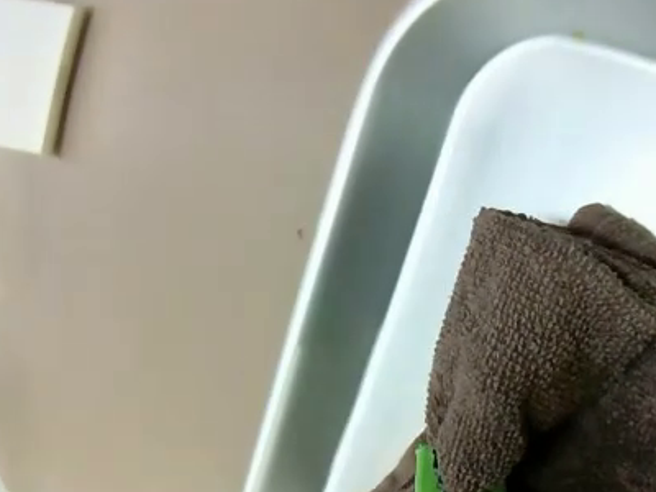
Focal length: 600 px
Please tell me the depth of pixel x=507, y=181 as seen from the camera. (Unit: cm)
Approximately 15.9 centimetres.
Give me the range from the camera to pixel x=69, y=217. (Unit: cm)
Maybe 35.9 centimetres.
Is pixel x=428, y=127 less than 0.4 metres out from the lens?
Yep
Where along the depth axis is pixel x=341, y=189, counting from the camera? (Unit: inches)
The camera is 6.6 inches from pixel x=341, y=189.
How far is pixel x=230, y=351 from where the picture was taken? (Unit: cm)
Pixel x=230, y=351 sits about 23.8 centimetres away.
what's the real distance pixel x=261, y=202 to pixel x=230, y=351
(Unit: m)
About 0.062 metres.
